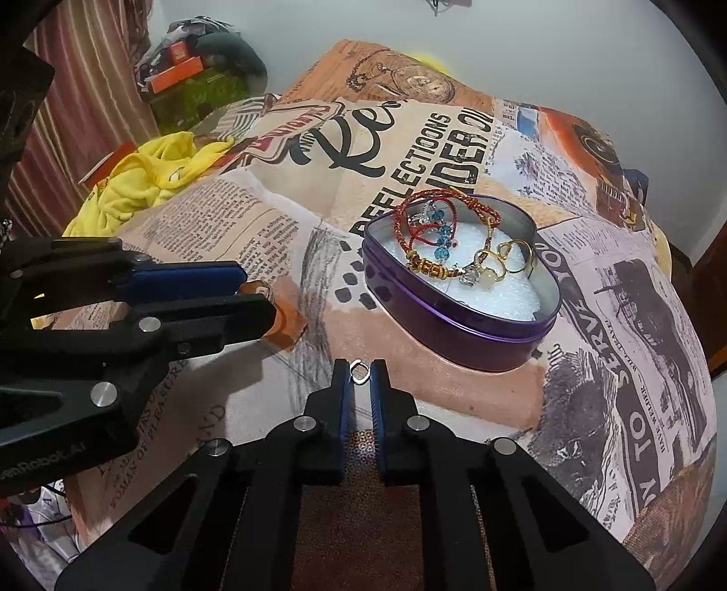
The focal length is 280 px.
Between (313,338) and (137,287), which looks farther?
(313,338)

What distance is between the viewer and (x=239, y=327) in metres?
0.093

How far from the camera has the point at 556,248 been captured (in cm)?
16.2

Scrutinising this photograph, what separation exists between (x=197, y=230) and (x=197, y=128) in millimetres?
1075

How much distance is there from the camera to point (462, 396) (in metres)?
0.112

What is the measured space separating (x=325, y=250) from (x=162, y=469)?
14.6cm

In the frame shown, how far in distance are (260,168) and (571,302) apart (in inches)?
9.45

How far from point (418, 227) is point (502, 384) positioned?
9.1 centimetres

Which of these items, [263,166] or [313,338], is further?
[263,166]

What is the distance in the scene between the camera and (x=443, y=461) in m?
0.058

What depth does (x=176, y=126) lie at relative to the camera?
1.110 meters

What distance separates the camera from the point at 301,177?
20.8cm

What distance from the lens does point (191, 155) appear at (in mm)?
496

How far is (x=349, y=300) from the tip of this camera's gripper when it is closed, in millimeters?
41

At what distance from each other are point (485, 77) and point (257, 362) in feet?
4.688

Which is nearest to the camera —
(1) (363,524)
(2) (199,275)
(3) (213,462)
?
(3) (213,462)

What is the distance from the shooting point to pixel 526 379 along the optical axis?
0.359 feet

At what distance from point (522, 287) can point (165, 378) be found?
0.169 m

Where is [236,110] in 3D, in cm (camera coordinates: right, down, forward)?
(-44.6, -71.8, 81.1)

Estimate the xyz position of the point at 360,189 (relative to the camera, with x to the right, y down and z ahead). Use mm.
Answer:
(4, -86, 207)

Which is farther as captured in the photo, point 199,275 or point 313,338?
point 313,338

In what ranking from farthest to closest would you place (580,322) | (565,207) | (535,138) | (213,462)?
1. (535,138)
2. (565,207)
3. (580,322)
4. (213,462)

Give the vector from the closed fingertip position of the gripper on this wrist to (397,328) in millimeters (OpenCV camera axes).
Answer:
(20, -23, 5)

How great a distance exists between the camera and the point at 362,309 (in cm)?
14.3

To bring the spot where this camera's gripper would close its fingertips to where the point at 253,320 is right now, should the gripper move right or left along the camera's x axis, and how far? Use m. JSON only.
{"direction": "left", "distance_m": 0.038}

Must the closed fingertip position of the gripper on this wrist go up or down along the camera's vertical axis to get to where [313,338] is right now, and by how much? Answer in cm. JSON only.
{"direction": "up", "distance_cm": 1.9}

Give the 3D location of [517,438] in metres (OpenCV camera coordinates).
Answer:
(0.071, 0.061, 0.097)
